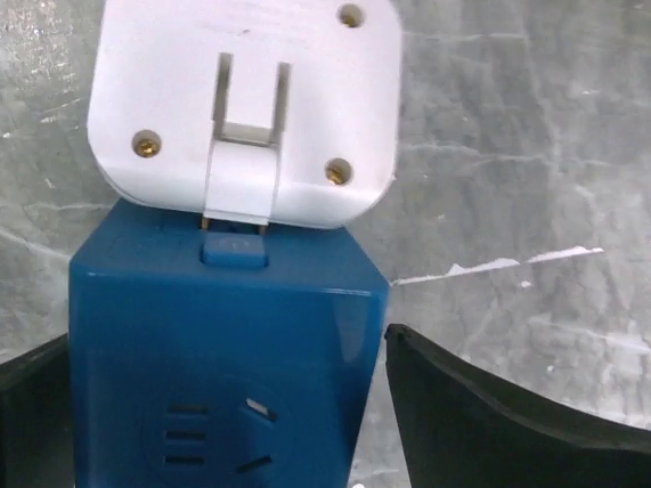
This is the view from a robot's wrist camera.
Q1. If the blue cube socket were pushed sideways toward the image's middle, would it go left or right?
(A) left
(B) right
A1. B

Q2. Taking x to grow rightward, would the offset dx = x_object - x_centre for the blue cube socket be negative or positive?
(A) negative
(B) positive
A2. A

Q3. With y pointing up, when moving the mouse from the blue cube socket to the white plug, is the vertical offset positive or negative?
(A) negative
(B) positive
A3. B

